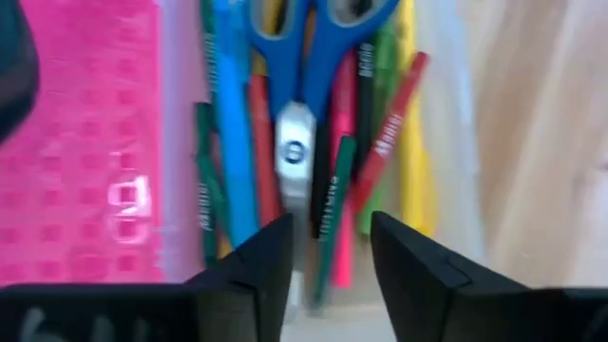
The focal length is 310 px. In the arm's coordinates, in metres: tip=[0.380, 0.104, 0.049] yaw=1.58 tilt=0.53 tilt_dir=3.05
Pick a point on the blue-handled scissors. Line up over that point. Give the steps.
Blue-handled scissors: pixel (320, 68)
Spot straight below the gripper: (323, 227)
Error right in the image ≈ -0.001 m
Error up in the image ≈ 0.073 m
Image right, in the arm's axes = (cos(yaw), sin(yaw)) = (cos(1.58), sin(1.58)) = (-0.009, 1.000)
Image up, in the arm's axes = (-sin(yaw), cos(yaw)) = (-1.000, -0.009)
Move = error right * image right + error up * image up = -0.001 * (-0.009, 1.000) + 0.073 * (-1.000, -0.009) = (-0.073, -0.002) m
Goal = tip + move = (0.380, 0.104) + (-0.073, -0.002) = (0.307, 0.102) m
Distance to move = sqrt((-0.073)^2 + (-0.002)^2) = 0.073 m
Already lined up (within 0.02 m)? 0.073 >= 0.02, so no
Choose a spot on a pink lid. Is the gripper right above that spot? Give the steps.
Pink lid: pixel (82, 142)
Spot straight below the gripper: (323, 227)
Error right in the image ≈ -0.121 m
Error up in the image ≈ 0.042 m
Image right, in the arm's axes = (cos(yaw), sin(yaw)) = (cos(1.58), sin(1.58)) = (-0.009, 1.000)
Image up, in the arm's axes = (-sin(yaw), cos(yaw)) = (-1.000, -0.009)
Move = error right * image right + error up * image up = -0.121 * (-0.009, 1.000) + 0.042 * (-1.000, -0.009) = (-0.041, -0.121) m
Goal = tip + move = (0.380, 0.104) + (-0.041, -0.121) = (0.339, -0.017) m
Distance to move = sqrt((-0.041)^2 + (-0.121)^2) = 0.128 m
Lined up (within 0.02 m)? 0.128 >= 0.02, so no
